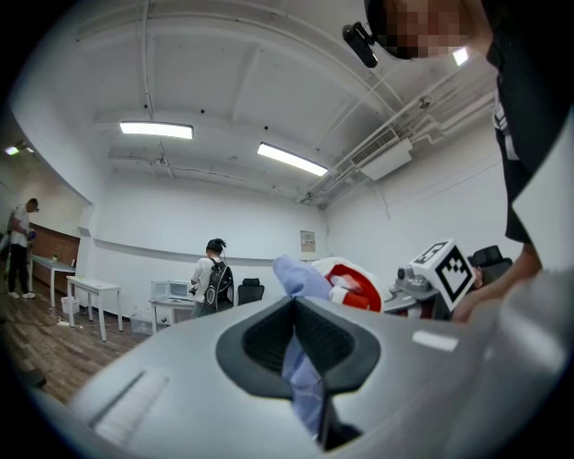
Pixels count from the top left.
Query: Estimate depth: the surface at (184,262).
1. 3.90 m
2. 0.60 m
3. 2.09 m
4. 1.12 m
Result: 3. 2.09 m
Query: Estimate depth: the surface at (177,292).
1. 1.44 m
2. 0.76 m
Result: 1. 1.44 m
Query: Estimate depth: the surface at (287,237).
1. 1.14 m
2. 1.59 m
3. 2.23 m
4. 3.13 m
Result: 4. 3.13 m
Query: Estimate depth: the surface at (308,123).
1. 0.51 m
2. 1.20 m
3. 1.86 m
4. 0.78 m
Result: 3. 1.86 m
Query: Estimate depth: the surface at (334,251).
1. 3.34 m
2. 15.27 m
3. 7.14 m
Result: 1. 3.34 m
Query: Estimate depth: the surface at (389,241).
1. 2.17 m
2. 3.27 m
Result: 1. 2.17 m
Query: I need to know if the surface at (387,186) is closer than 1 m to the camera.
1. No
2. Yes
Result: 1. No
